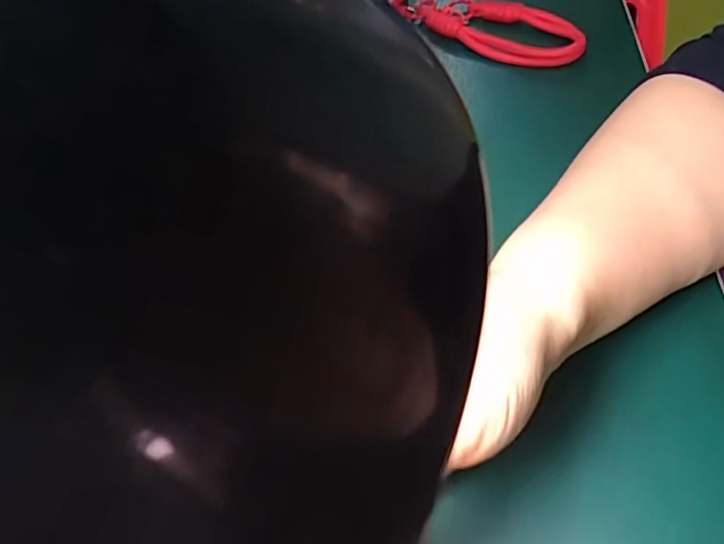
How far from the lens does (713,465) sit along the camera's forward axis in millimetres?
225

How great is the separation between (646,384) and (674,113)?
112 mm

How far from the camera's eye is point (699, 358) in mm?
241

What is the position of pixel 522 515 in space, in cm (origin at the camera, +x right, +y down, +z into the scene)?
(6.0, 8.7, 23.4)

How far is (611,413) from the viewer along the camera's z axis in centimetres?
24.2

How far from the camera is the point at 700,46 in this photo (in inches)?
10.62

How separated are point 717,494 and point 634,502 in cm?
3.0

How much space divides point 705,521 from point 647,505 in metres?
0.020

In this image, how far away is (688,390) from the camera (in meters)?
0.238

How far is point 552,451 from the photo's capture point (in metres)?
0.241

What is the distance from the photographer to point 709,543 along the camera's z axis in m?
0.214

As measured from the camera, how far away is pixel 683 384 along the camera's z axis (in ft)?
0.784

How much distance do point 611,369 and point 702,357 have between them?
37 millimetres

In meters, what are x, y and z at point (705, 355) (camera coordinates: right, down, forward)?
(0.140, 0.034, 0.240)

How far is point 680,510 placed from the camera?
221 millimetres

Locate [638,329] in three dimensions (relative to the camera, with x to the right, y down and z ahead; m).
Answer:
(0.116, 0.024, 0.250)

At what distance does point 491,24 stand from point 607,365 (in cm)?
26.3
